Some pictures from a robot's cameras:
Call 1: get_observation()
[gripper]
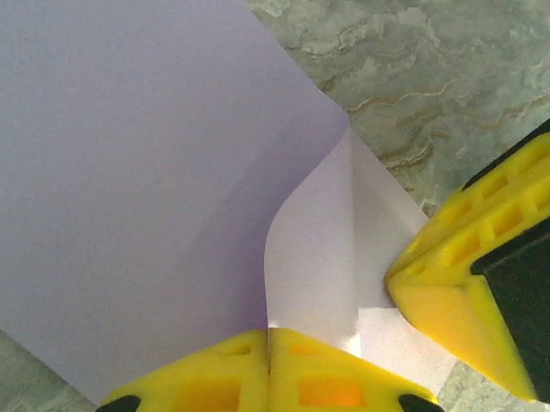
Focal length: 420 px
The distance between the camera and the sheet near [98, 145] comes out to 9.5cm.
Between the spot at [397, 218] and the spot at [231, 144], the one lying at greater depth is the spot at [397, 218].
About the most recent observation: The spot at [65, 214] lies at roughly 9.1cm from the camera.
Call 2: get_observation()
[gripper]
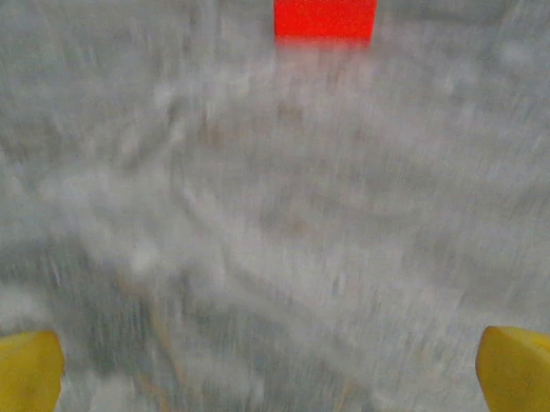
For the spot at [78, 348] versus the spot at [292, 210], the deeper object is the spot at [292, 210].
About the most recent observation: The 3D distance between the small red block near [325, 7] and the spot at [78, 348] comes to 22.1cm.
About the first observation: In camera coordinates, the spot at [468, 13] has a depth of 15.3cm.
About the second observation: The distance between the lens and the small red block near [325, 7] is 24.5cm.
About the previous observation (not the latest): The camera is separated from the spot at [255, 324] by 10.8cm.
